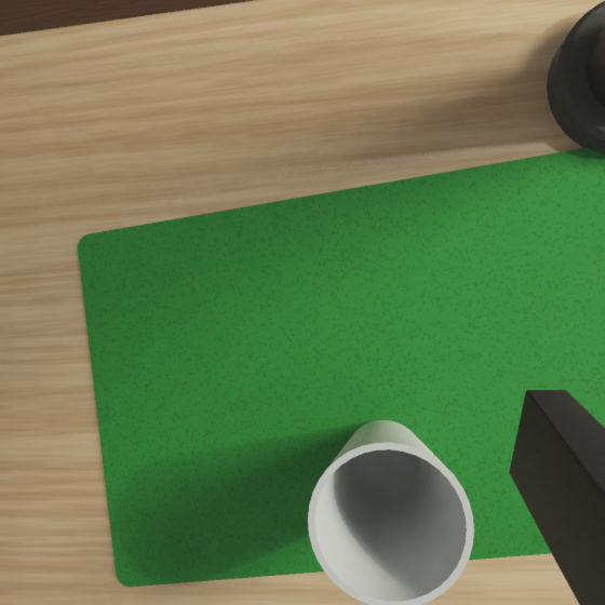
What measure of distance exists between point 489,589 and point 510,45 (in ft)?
1.091

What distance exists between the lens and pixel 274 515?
0.333 metres

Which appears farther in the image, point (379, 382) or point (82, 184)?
point (82, 184)

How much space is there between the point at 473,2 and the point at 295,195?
0.163m

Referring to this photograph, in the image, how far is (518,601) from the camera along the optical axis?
0.314 m

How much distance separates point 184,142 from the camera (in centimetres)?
35.2

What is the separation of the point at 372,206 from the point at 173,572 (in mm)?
268

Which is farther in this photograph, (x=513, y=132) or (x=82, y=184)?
(x=82, y=184)

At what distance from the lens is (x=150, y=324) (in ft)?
1.145

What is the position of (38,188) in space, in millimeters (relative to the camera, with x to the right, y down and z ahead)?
(-184, -79, 365)

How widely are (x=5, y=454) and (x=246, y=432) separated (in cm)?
17.2

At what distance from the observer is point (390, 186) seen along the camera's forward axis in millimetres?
331

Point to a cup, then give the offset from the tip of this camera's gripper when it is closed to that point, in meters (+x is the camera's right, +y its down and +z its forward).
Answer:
(390, 519), offset (0.059, 0.097, 0.196)

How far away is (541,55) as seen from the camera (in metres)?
0.323

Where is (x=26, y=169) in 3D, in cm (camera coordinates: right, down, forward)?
(-19.3, -9.3, 36.7)

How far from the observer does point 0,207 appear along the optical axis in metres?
0.369

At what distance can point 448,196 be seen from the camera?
326 millimetres
